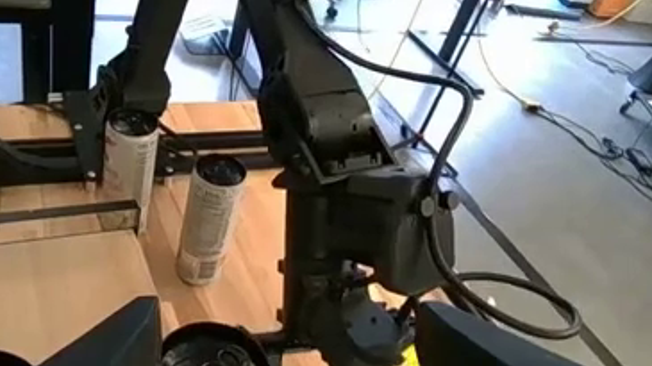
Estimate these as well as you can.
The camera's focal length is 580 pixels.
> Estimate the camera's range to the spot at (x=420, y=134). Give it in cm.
It's roughly 296.5 centimetres from the lens.
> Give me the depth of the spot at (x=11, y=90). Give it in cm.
It's 220.4 centimetres away.
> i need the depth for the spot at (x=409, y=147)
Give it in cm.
Close to 287.7 centimetres.
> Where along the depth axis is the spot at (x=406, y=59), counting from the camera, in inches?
I'd estimate 145.6 inches.
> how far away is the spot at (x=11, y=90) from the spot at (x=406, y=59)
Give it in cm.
About 232.2 centimetres apart.
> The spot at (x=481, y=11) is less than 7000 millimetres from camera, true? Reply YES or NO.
YES.
